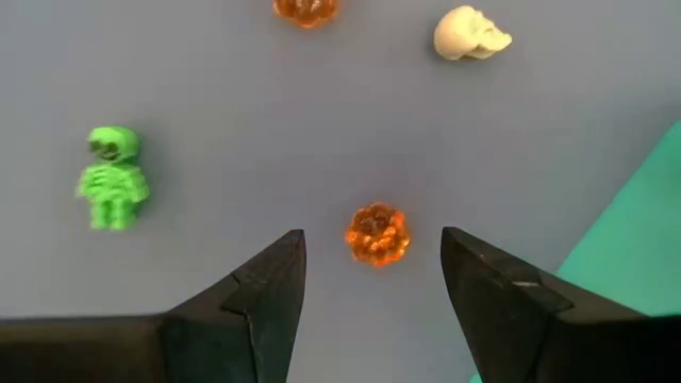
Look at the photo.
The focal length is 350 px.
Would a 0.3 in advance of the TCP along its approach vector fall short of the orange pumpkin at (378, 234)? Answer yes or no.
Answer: yes
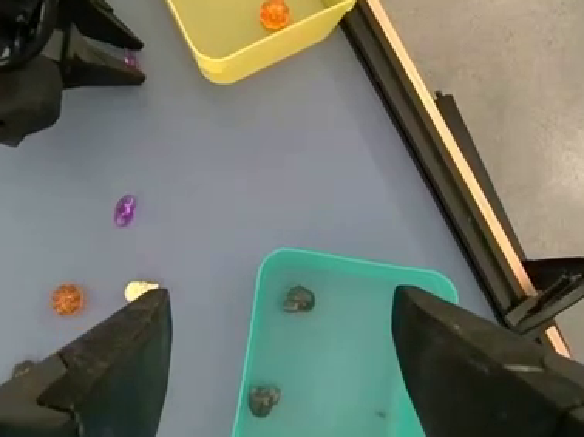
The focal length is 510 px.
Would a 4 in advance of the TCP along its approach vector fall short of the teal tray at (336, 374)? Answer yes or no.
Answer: yes
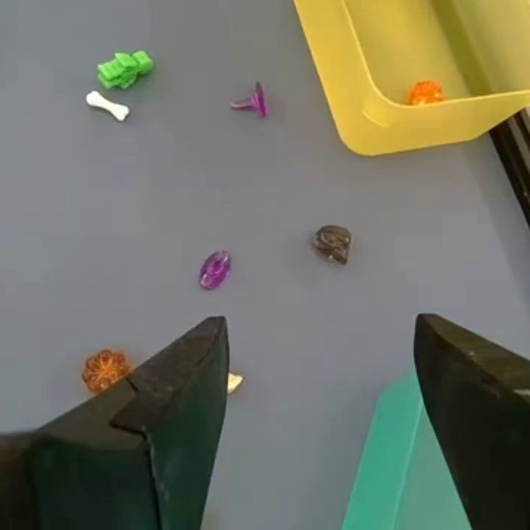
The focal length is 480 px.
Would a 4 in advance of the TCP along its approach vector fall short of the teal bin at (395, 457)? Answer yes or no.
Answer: no
